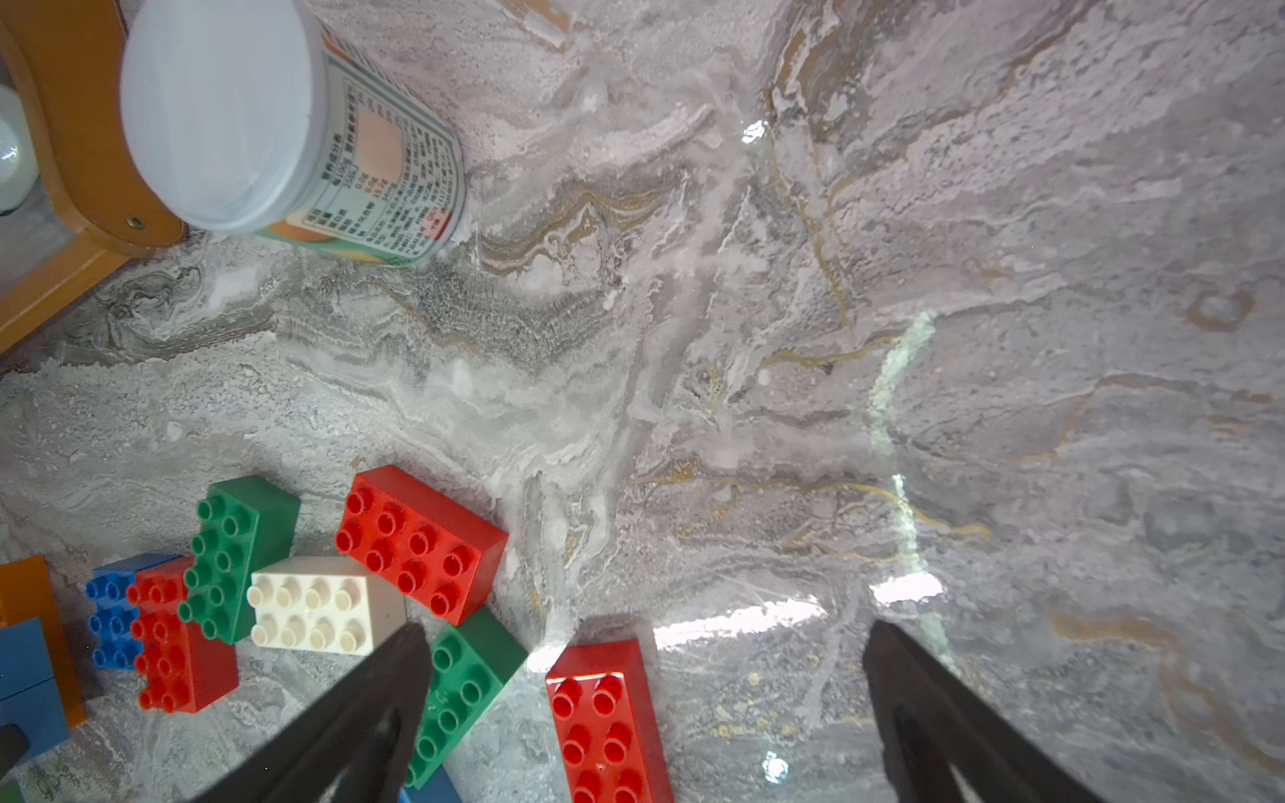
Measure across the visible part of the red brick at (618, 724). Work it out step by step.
Physical size ~ 3.6 cm
Endpoints: (557, 738), (655, 717)
Size in pixels = sqrt((655 - 557)**2 + (738 - 717)**2) = 100 px
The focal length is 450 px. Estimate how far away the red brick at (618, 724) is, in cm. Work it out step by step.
Depth = focal length * physical size / size in pixels = 450 * 3.6 / 100 = 16.2 cm
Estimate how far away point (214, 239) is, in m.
0.22
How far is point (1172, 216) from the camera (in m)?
0.13
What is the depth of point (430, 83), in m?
0.19
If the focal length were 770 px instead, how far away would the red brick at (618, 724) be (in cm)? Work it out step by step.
Depth = focal length * physical size / size in pixels = 770 * 3.6 / 100 = 27.7 cm
